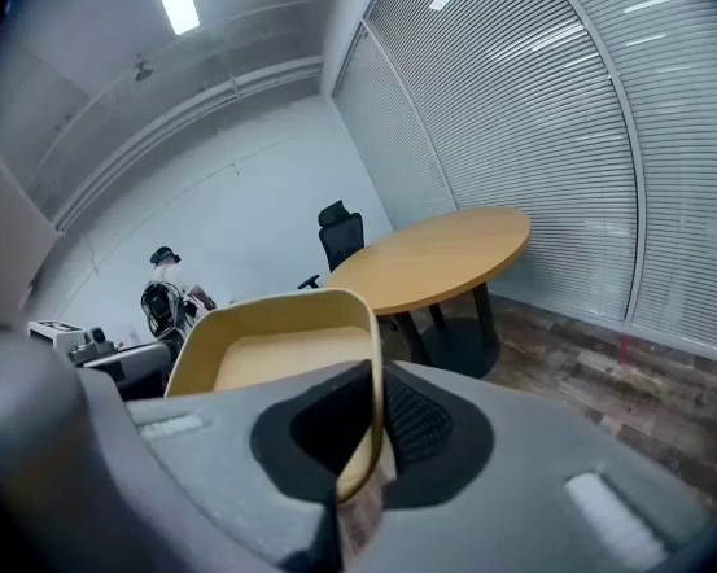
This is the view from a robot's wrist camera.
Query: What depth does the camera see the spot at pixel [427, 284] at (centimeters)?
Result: 55
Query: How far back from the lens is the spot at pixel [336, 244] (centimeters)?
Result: 188
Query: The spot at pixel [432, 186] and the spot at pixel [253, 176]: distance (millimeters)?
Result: 2055
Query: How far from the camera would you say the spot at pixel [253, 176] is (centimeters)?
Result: 202
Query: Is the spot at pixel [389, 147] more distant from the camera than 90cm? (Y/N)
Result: Y
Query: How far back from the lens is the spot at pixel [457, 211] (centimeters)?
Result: 113
